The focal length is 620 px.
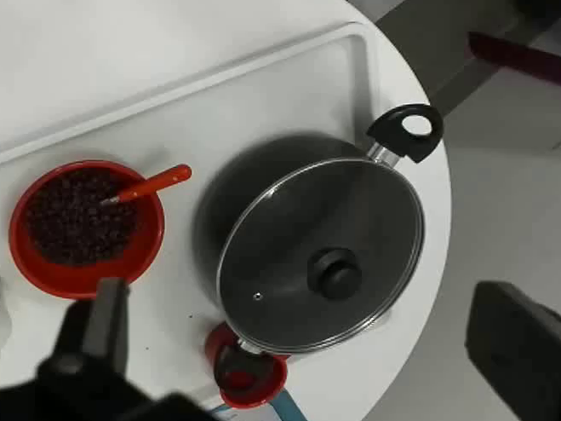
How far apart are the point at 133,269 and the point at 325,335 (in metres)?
0.23

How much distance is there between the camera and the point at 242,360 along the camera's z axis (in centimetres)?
76.8

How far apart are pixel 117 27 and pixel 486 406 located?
90.3 cm

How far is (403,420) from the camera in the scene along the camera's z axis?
1177mm

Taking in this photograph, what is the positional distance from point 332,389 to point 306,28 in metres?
0.54

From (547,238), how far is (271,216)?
892 mm

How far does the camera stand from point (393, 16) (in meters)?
1.74

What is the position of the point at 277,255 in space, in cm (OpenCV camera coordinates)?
(-0.4, 4.8, 67.2)

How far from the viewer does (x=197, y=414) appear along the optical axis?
0.09 meters

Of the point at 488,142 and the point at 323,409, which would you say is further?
the point at 488,142

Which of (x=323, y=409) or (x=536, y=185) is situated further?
(x=536, y=185)

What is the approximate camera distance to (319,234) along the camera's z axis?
686 mm

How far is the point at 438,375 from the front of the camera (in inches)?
48.05

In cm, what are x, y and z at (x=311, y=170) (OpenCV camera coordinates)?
(2.9, -4.0, 62.9)

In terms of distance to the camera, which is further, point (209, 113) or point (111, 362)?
point (209, 113)

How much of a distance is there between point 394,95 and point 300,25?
0.482 feet

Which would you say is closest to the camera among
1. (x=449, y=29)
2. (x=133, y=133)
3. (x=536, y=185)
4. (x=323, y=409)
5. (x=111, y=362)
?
(x=111, y=362)

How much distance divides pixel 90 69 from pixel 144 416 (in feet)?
1.86

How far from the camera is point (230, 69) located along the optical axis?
65.1 centimetres

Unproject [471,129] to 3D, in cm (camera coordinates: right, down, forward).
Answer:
(48.4, -20.9, 173.2)

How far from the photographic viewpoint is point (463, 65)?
6.266 feet

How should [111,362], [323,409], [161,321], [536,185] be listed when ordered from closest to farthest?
1. [111,362]
2. [161,321]
3. [323,409]
4. [536,185]

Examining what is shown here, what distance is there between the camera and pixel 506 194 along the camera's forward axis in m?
1.50
